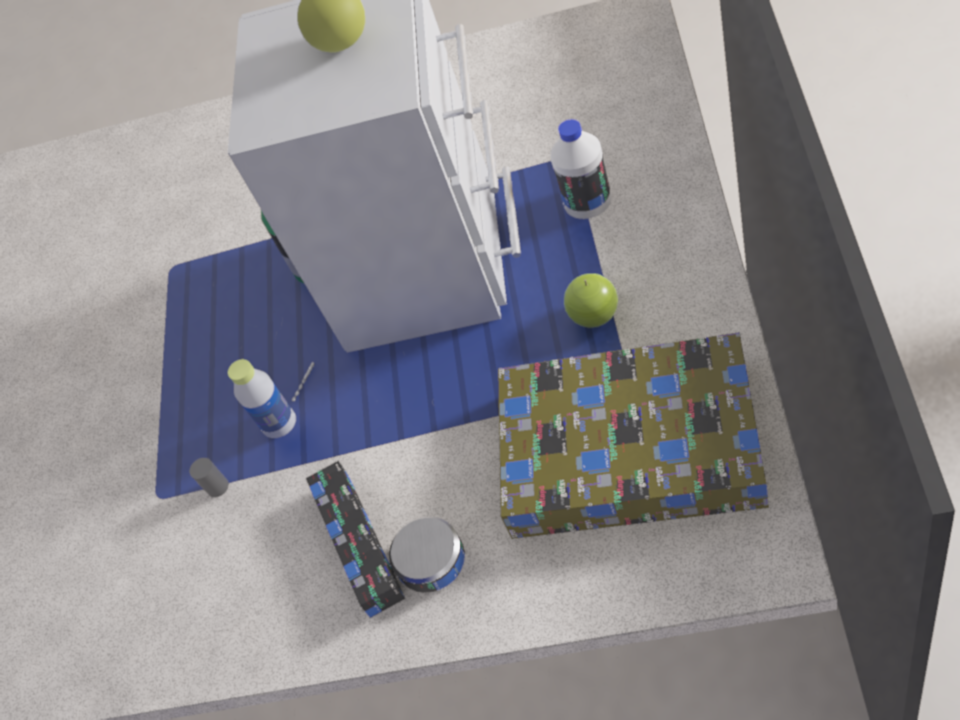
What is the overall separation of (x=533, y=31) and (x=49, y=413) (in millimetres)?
963

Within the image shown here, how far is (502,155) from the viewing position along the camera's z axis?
170.2cm

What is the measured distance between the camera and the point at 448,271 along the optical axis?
1437 millimetres

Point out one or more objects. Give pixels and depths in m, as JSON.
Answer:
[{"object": "bottle", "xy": [580, 171], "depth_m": 1.511}, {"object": "box", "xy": [628, 438], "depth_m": 1.299}]

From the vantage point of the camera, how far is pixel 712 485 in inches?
48.77

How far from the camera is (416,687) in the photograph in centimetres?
210.8

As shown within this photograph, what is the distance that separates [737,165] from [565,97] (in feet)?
1.797

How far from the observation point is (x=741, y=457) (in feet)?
4.099

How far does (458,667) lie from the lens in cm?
126.9

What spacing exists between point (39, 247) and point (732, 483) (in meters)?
1.213

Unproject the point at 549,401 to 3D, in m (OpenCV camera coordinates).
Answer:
(0.083, 0.050, 1.356)

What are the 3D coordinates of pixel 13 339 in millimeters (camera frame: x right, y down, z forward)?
(-717, -31, 1739)

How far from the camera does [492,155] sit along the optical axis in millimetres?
1422

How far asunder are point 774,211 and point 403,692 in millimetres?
1101

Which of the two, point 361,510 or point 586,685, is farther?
point 586,685

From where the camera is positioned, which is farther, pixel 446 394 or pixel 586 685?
pixel 586 685

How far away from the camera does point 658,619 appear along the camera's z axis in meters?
1.227

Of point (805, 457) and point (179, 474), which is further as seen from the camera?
point (805, 457)
